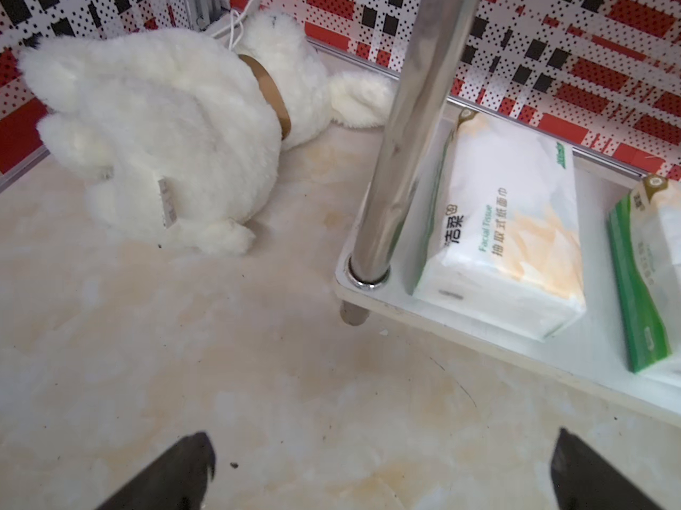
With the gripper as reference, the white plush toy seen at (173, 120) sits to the left.
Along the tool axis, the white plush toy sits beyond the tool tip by 6.5 inches.
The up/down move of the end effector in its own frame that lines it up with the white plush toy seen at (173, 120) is 2.2 inches up.
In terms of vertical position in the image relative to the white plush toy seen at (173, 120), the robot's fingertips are further down.
